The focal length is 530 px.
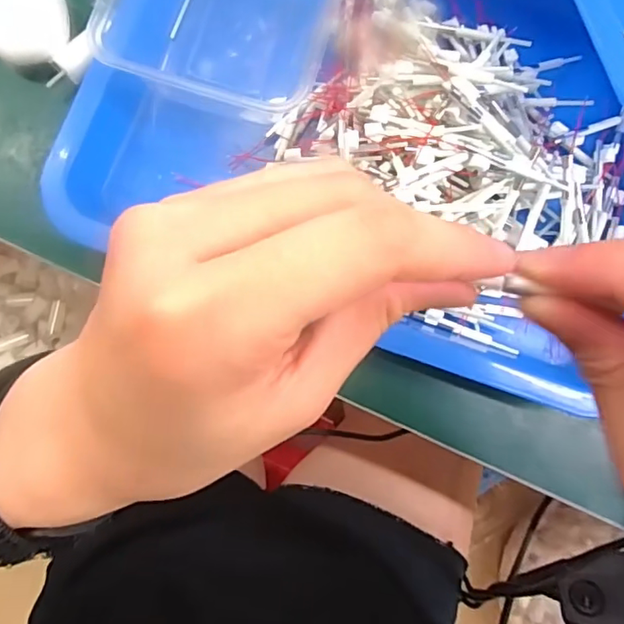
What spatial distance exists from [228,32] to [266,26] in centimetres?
2.6

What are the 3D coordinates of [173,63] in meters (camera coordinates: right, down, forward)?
(-0.085, -0.152, 0.302)

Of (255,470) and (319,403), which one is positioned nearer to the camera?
(319,403)

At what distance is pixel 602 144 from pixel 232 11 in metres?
0.241

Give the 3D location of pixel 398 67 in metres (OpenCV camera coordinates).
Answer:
(0.043, -0.124, 0.257)

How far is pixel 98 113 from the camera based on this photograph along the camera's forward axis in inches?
10.98

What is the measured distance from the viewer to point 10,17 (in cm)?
28.8

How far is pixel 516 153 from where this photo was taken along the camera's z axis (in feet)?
0.891

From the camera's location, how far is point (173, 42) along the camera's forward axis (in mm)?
305

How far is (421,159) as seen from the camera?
0.857 ft

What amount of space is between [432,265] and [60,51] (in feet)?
0.961

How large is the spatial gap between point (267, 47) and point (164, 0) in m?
0.070

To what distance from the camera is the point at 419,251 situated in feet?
0.350

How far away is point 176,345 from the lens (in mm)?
95

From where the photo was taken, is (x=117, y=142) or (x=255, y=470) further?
(x=255, y=470)

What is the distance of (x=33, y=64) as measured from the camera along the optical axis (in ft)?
0.961

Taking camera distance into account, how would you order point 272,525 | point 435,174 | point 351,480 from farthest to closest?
1. point 351,480
2. point 272,525
3. point 435,174

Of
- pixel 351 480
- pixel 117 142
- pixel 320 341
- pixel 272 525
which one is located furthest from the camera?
pixel 351 480

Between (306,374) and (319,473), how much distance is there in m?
0.427

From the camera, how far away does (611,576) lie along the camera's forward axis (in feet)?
0.726

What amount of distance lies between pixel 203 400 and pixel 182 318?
0.019m

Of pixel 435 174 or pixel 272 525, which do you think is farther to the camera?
pixel 272 525

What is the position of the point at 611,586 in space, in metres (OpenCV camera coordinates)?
(0.110, 0.099, 0.220)
